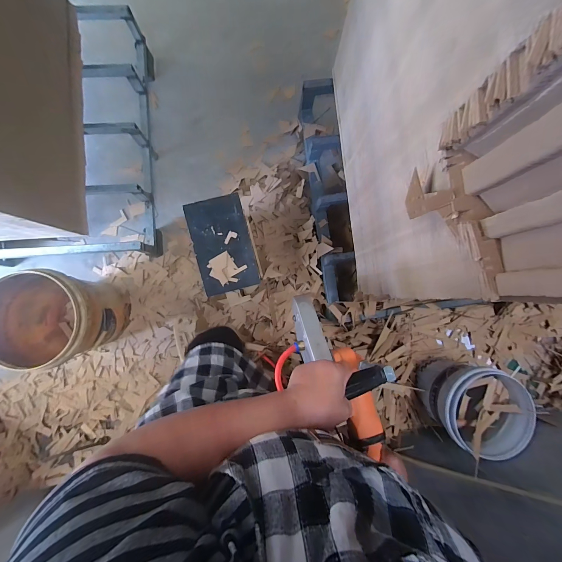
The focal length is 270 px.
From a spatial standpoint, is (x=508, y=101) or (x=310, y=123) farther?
(x=310, y=123)

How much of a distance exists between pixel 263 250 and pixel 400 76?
753 millimetres

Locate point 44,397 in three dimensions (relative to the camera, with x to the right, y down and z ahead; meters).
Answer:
(-1.033, 0.510, 1.186)

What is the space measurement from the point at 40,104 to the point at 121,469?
45.12 inches

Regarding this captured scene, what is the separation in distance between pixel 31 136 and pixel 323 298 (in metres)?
1.146

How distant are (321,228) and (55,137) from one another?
100.2cm

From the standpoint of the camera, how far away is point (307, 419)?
0.309m

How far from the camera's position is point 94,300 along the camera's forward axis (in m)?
0.962

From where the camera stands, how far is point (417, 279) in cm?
58.5

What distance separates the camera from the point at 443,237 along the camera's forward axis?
48.8 cm

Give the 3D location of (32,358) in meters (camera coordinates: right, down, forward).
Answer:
(-0.916, 0.285, 1.000)

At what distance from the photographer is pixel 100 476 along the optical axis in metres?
0.210

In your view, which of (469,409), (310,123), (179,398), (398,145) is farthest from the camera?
(310,123)

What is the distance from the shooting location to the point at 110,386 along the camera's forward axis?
1.200m

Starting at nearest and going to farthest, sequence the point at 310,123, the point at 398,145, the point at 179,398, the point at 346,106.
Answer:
the point at 179,398
the point at 398,145
the point at 346,106
the point at 310,123

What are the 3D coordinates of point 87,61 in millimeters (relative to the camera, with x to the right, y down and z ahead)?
(-759, -864, 1067)

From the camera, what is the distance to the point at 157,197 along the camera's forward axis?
4.063ft

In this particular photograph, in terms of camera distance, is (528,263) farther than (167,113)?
No

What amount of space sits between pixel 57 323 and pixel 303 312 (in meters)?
1.187

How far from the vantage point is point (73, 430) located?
3.783 ft

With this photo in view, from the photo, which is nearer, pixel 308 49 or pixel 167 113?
pixel 167 113

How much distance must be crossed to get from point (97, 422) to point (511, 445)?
1638mm

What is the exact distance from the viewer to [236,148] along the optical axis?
129.3cm
